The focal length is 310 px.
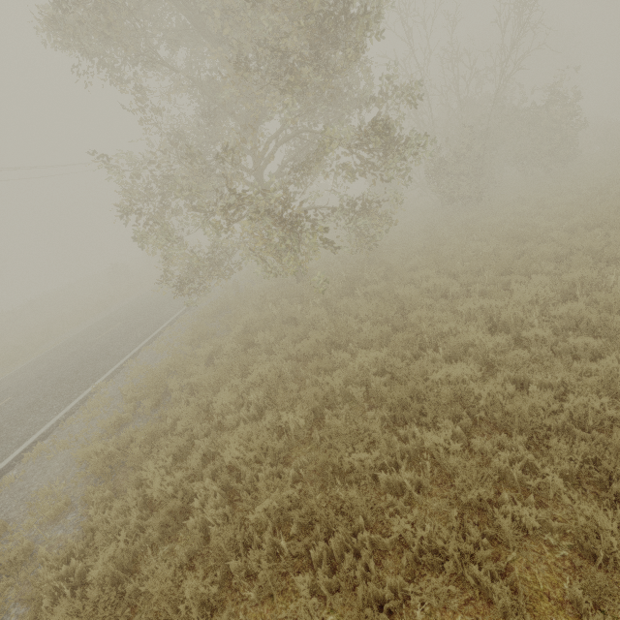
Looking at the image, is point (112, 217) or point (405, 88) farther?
point (112, 217)

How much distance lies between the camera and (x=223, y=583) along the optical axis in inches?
151

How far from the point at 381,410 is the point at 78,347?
47.4 ft

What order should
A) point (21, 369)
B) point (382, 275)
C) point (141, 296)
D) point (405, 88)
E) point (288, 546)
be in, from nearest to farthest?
point (288, 546), point (405, 88), point (382, 275), point (21, 369), point (141, 296)

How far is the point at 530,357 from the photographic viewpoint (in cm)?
589

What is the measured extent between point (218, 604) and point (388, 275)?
9447mm

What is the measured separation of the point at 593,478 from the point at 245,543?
4.35 meters

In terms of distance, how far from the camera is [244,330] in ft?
35.4

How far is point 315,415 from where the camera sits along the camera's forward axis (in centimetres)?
607

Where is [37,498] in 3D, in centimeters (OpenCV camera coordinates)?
(-534, 369, 607)

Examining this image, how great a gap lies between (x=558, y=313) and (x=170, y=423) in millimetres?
8524

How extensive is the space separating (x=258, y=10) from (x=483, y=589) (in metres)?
12.7

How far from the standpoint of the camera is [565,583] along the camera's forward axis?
9.87 ft

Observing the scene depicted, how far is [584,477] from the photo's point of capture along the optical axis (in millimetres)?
3797

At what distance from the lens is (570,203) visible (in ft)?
39.4

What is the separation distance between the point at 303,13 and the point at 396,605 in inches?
403

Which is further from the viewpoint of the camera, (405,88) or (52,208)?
(52,208)

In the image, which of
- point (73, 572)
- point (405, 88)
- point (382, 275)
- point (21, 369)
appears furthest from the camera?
point (21, 369)

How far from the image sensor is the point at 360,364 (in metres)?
6.50

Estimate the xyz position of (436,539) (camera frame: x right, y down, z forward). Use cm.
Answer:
(129, 234, 317)

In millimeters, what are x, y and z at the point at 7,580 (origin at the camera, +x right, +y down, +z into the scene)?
(-4383, 3920, 4488)

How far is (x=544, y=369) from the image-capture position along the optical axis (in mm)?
5531

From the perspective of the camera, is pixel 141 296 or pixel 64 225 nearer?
pixel 141 296
